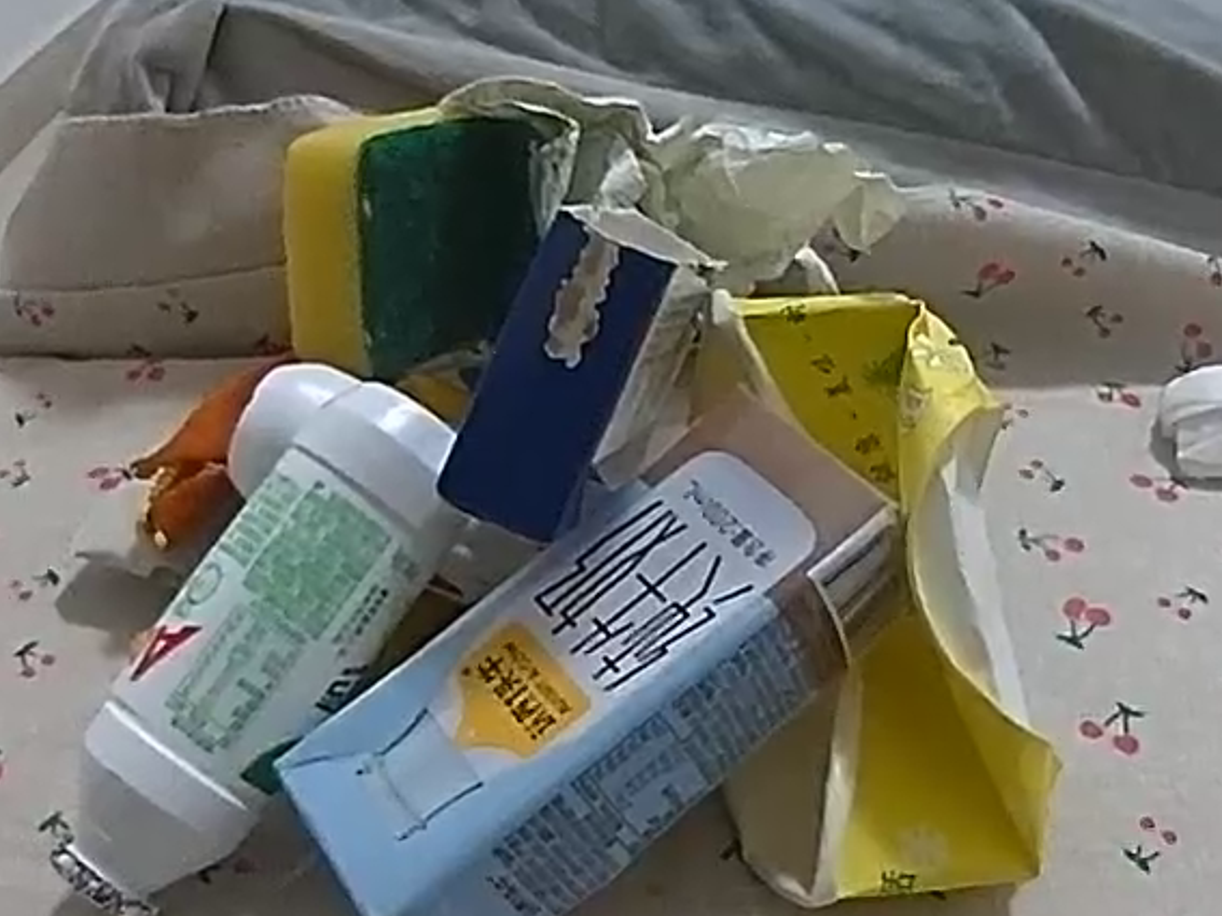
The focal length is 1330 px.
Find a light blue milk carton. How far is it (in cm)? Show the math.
Position in the image: (703, 598)
Endpoints: (349, 896), (857, 475)
Apparent span = √((857 - 349)² + (896 - 475)²) = 660 px
True span ≈ 11.8 cm
Distance from the camera = focal length × true span / apparent span = 1330 × 11.8 / 660 = 23.8 cm
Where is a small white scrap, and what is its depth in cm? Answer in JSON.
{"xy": [1218, 432], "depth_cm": 36.0}
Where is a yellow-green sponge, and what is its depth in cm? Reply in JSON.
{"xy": [404, 218], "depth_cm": 29.2}
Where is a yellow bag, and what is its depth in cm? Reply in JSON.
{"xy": [919, 783], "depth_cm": 24.9}
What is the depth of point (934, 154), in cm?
39.1
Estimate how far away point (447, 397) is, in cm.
31.1
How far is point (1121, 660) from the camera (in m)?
0.313
